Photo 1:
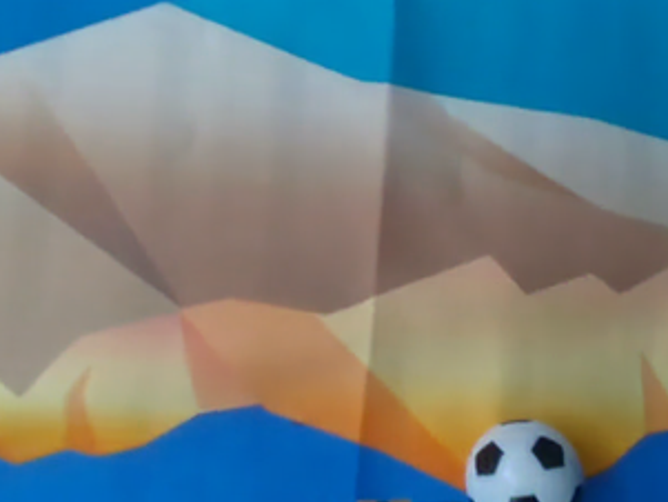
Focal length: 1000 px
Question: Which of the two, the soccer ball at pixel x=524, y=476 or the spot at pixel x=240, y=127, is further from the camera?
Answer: the spot at pixel x=240, y=127

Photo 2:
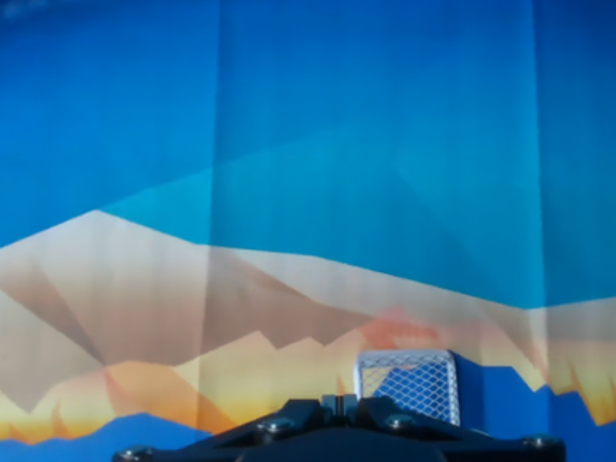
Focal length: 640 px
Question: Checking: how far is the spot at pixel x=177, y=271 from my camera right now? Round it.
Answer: roughly 42 centimeters

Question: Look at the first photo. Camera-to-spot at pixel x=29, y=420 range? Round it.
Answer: roughly 31 centimeters

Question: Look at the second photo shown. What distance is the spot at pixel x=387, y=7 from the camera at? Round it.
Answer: roughly 43 centimeters

